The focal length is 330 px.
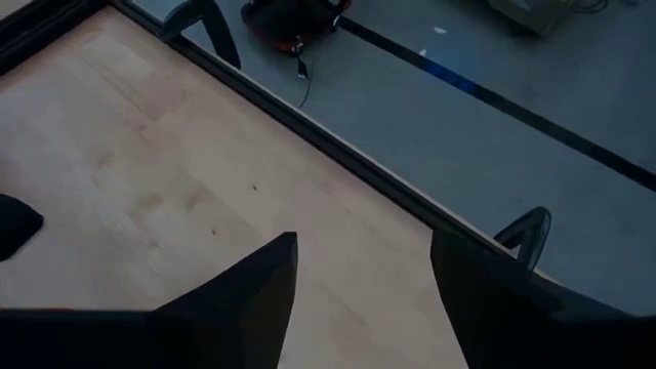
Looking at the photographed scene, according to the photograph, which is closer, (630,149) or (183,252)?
(183,252)

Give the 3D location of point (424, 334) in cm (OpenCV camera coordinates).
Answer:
(9.7, 15.2, 33.9)

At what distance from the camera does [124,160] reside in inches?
16.97

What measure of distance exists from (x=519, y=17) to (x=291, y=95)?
121.7cm

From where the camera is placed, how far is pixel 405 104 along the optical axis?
5.200ft

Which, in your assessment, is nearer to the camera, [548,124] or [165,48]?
[165,48]

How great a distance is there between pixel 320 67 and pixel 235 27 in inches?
22.01

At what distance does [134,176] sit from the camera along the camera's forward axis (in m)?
0.421

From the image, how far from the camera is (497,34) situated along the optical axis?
5.757 feet

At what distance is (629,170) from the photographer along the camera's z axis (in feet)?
4.666

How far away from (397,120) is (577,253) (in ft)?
2.966

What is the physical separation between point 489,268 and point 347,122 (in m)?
1.507

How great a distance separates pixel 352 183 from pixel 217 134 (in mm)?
191

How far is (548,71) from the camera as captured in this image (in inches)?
64.88

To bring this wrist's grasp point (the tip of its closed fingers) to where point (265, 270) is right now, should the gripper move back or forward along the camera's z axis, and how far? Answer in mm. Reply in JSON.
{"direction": "back", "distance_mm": 34}

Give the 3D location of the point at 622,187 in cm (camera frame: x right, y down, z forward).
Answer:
(123.4, 0.5, 139.1)

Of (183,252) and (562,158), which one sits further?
(562,158)

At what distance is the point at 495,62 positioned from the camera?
1681mm

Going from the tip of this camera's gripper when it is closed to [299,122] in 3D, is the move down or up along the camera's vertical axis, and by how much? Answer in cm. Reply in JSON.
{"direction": "up", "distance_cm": 10.1}

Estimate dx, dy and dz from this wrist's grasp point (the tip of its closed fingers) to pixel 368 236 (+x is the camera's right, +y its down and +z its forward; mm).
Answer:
(34, 39, 273)

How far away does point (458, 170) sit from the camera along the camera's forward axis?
4.719ft

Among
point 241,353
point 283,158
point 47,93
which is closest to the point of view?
point 241,353

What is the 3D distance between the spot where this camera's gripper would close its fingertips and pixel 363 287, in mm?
268

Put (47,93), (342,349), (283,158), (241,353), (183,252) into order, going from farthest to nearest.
1. (47,93)
2. (283,158)
3. (183,252)
4. (342,349)
5. (241,353)

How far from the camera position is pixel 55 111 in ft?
1.533

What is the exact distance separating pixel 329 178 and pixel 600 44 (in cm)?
204.4

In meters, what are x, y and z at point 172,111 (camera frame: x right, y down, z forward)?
(-0.218, -0.104, 0.461)
